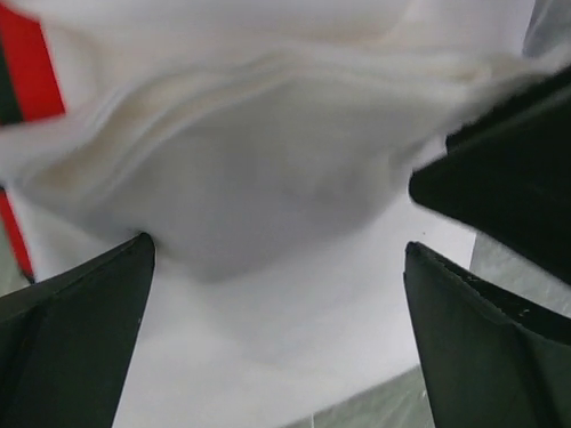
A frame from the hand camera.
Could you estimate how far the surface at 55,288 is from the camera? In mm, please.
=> 101 millimeters
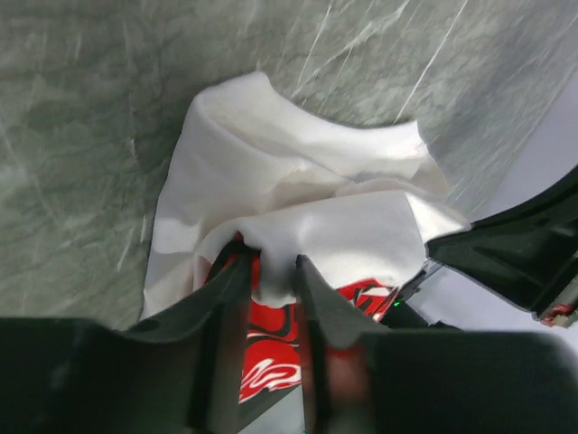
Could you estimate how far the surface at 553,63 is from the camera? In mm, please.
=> 392 millimeters
